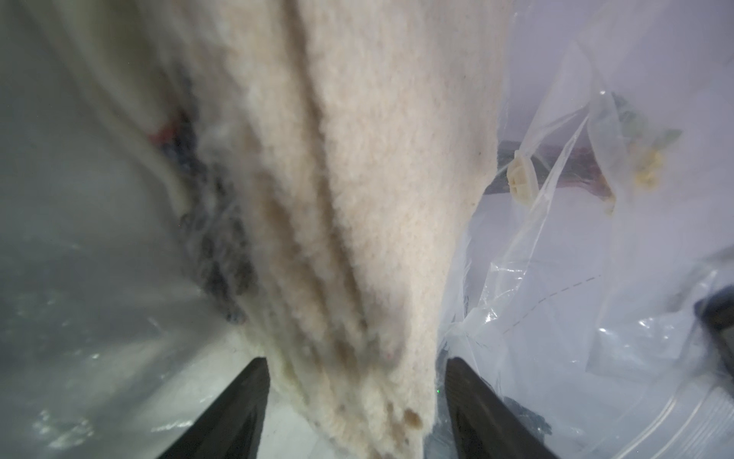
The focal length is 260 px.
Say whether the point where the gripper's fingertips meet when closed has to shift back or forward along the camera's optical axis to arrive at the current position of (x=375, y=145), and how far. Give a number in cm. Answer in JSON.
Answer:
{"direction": "back", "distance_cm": 2.2}

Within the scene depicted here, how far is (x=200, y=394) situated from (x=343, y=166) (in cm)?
10.1

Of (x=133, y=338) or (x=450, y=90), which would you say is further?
(x=450, y=90)

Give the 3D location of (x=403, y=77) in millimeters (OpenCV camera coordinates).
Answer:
(13, -44, 81)

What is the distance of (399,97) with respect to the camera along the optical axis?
81 mm

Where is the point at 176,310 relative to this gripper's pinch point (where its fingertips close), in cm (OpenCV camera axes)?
(-6.5, -2.3, -0.6)

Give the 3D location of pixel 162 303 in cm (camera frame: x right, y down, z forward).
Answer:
(-6.7, 2.4, 8.5)

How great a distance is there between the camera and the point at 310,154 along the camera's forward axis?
62 mm

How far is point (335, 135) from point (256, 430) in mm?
85

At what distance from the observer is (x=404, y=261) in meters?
0.096

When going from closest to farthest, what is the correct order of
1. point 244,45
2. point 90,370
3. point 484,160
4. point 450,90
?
point 244,45
point 90,370
point 450,90
point 484,160

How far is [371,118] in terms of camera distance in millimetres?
70

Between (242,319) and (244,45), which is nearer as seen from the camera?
(244,45)

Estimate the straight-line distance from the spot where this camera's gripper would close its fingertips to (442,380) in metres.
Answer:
0.415

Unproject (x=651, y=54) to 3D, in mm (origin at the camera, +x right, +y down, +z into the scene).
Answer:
(480, -266, 425)

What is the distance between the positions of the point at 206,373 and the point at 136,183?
7.0cm

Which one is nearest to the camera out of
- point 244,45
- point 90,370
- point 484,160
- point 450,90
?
point 244,45

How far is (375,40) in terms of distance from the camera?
2.58 inches

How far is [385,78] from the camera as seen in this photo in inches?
2.85

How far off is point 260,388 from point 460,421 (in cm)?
6.6

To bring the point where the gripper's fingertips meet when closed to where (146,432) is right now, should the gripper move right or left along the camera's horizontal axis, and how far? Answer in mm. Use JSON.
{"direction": "left", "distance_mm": 72}

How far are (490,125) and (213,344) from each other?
26.2cm

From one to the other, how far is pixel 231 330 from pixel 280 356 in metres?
0.031

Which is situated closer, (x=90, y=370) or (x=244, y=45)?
(x=244, y=45)

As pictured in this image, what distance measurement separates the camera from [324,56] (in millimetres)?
54

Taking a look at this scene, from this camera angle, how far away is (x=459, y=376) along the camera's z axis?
8.6cm

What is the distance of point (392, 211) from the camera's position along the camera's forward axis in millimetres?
85
